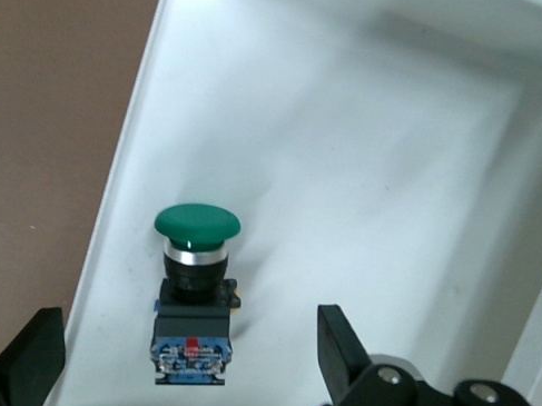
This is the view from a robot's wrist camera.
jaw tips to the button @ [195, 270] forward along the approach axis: 0.02 m
